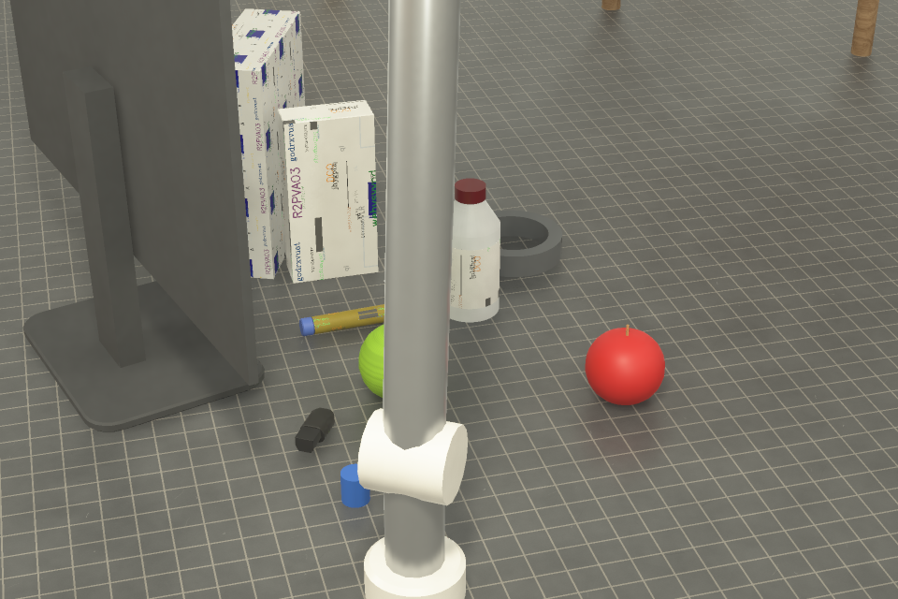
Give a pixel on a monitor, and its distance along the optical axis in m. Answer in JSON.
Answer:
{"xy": [144, 202], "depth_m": 1.275}

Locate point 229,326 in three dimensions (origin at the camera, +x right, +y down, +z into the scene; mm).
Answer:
(-169, 21, 1167)

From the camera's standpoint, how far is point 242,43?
149.5 cm

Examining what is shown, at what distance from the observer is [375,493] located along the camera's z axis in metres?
1.24

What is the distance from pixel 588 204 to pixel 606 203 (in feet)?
0.07

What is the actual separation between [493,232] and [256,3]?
0.98 metres

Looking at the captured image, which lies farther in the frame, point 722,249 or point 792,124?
point 792,124

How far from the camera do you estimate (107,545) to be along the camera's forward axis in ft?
3.88

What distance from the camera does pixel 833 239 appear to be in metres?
1.62

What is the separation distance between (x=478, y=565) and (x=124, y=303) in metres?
0.42

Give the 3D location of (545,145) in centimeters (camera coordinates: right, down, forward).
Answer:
(11.7, -18.7, 183.3)

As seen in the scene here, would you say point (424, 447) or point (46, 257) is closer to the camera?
point (424, 447)

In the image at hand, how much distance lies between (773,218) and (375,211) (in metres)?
0.45

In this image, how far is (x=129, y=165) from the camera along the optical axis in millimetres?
1284

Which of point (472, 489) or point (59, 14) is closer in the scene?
point (472, 489)

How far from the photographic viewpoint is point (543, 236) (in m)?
1.60

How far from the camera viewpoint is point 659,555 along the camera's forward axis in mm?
1172

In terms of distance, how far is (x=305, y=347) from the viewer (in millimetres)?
1434

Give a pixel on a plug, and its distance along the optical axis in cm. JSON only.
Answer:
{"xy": [314, 430], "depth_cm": 129.1}
